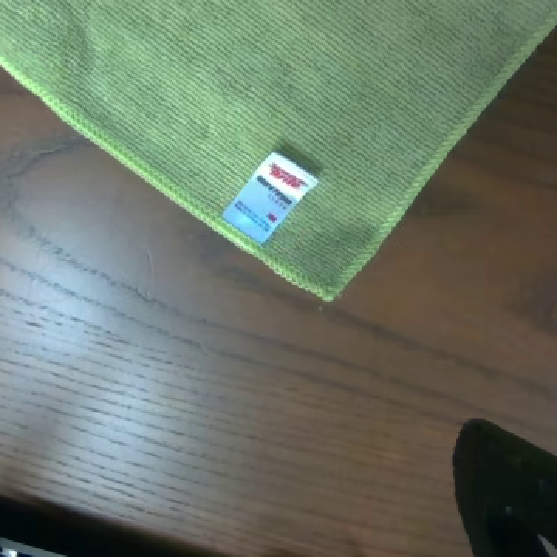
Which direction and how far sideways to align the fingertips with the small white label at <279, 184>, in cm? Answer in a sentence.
For the fingers to line up with the small white label at <279, 184>, the hand should shift 3.0 cm to the right.
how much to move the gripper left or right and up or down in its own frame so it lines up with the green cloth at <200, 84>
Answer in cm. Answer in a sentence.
The alignment correction needed for the green cloth at <200, 84> in the gripper's frame is 0.2 cm to the left and 5.8 cm up.
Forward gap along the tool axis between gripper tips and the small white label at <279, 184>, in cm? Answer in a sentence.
Only counting the approach direction, the small white label at <279, 184> is forward of the fingertip plane by 13.0 cm.
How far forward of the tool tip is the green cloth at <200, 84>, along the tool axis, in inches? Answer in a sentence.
The forward offset of the green cloth at <200, 84> from the gripper's fingertips along the gripper's axis is 5.6 in.
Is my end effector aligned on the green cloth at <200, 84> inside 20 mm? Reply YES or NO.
NO.
